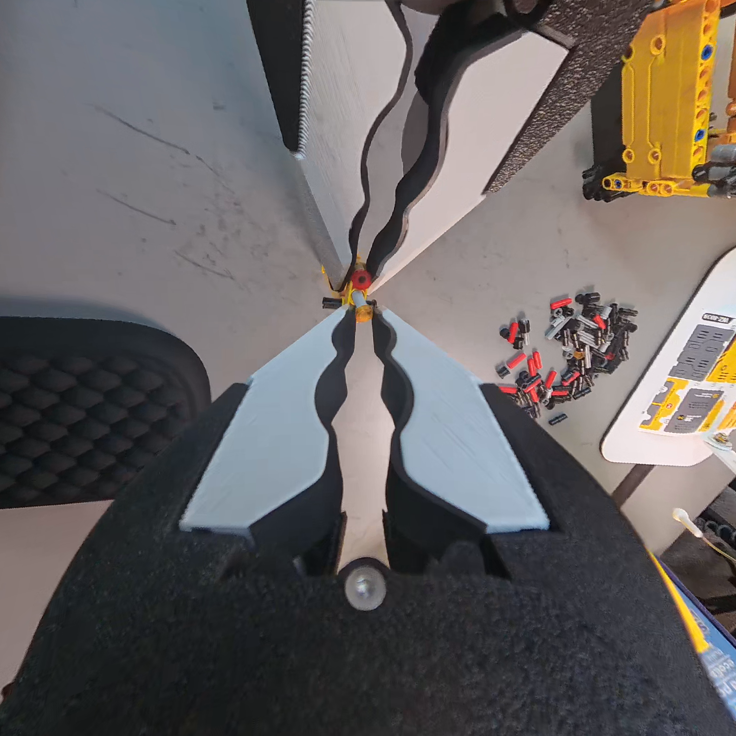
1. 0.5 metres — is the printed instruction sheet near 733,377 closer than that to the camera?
Yep.
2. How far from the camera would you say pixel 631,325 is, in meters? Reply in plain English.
Close to 0.304 metres.
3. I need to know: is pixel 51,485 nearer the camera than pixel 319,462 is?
Nope.
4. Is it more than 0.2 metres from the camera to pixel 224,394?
Nope.
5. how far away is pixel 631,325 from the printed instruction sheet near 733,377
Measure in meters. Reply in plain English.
roughly 0.142 metres
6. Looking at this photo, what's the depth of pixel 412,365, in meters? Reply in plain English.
Estimated at 0.102 metres.
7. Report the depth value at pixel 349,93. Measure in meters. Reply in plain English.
Estimated at 0.091 metres.
